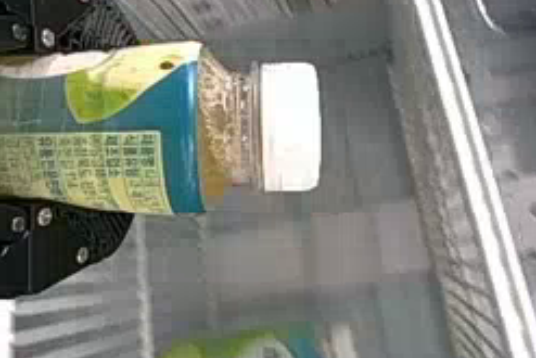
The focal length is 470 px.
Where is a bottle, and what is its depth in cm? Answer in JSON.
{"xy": [129, 131], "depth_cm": 12.6}
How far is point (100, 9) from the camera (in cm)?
15.6
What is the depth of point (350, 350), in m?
0.40
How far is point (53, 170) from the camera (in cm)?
13.0
